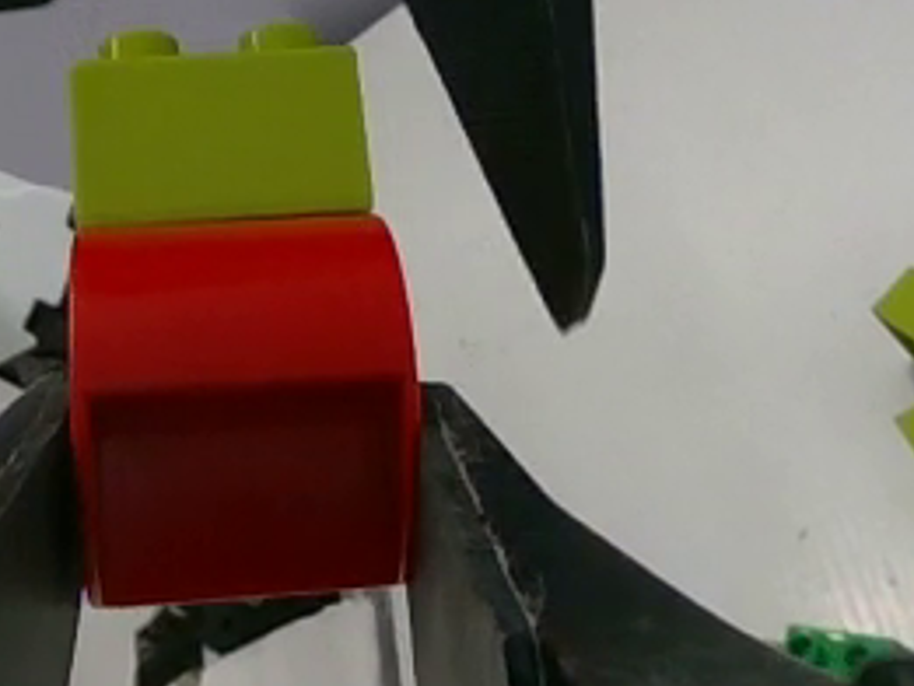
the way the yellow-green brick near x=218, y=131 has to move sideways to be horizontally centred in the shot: right.
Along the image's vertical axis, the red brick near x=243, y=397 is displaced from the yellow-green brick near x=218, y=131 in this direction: down.
